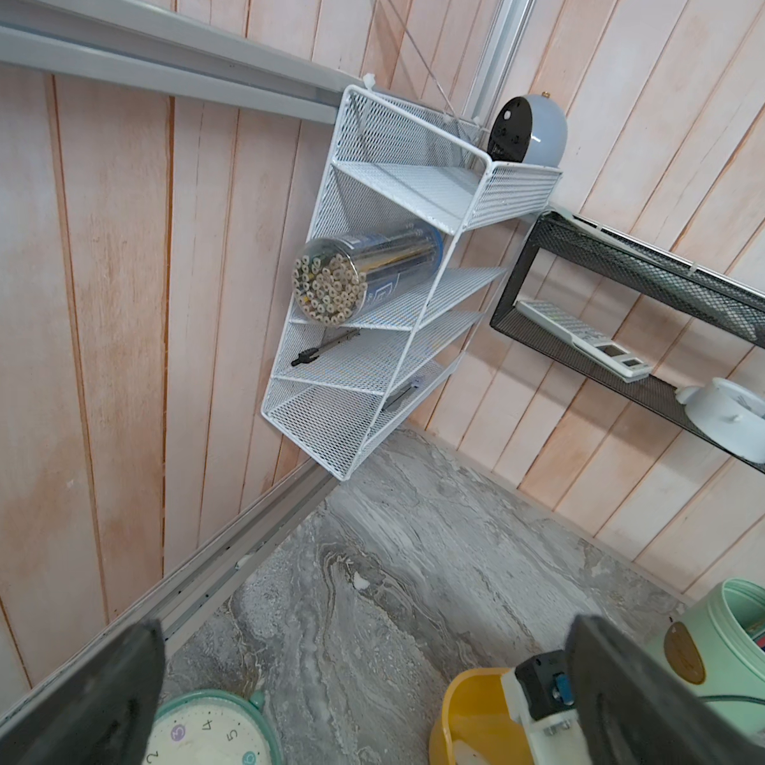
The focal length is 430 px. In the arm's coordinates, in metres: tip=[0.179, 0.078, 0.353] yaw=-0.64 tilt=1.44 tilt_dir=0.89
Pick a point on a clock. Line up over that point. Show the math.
Clock: pixel (212, 726)
Spot straight below the gripper: below the image
Offset right in the image: about -0.036 m
Offset up in the image: about 0.087 m
Image right, in the arm's axes = (cos(yaw), sin(yaw)) = (cos(-0.64), sin(-0.64)) = (0.802, -0.597)
Image up, in the arm's axes = (-sin(yaw), cos(yaw)) = (0.597, 0.802)
Move = offset right * image right + offset up * image up = -0.036 * (0.802, -0.597) + 0.087 * (0.597, 0.802) = (0.023, 0.091) m
Goal = tip + move = (0.179, 0.078) + (0.023, 0.091) = (0.202, 0.169) m
Length of the move = sqrt(0.023^2 + 0.091^2) = 0.094 m
Already lined up (within 0.02 m)? 0.094 >= 0.02, so no
